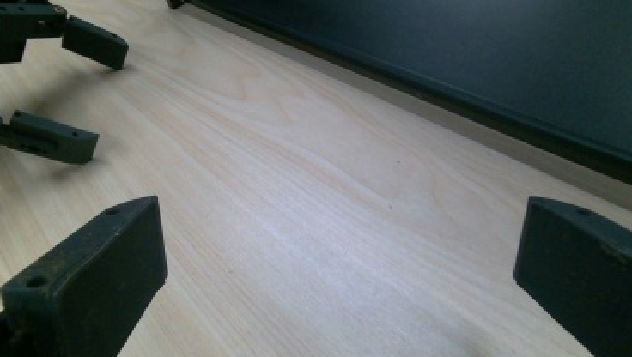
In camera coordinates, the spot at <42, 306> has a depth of 5.4 centimeters.
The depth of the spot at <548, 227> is 8.4 centimeters.
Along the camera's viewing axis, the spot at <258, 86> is 20.7 centimeters out.
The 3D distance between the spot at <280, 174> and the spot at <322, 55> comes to 8.1 centimeters.
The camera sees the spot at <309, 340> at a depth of 11.9 centimeters.
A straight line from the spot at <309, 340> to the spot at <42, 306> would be 8.2 centimeters long.
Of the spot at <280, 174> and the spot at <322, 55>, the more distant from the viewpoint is the spot at <322, 55>.
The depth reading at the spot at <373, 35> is 20.7 centimeters.
